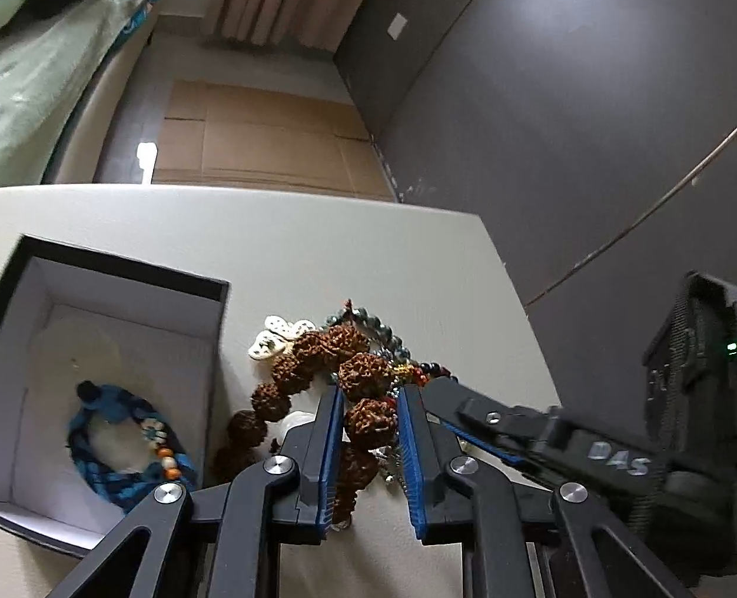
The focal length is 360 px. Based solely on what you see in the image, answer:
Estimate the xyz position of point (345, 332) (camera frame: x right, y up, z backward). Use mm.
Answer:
(-10, -14, -148)

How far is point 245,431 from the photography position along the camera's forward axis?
13.5 centimetres

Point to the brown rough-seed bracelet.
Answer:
(365, 373)

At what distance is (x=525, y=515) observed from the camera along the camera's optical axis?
2.55 inches

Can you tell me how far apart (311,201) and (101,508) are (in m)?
0.233

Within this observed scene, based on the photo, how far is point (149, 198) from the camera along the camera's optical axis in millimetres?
196

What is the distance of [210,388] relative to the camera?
0.114 m

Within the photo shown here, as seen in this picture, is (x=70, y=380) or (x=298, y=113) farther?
(x=298, y=113)

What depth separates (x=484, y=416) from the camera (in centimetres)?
13.5

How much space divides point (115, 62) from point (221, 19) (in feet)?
2.508

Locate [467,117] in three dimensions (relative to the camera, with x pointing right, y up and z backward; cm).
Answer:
(23.7, 43.4, -76.6)

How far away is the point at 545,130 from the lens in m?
0.591

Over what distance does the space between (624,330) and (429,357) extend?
458 millimetres

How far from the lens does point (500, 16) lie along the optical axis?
2.045 ft

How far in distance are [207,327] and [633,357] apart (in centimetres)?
60.1

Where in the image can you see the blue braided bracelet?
[130, 446]

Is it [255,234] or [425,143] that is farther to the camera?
[425,143]

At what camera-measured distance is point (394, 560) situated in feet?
0.507
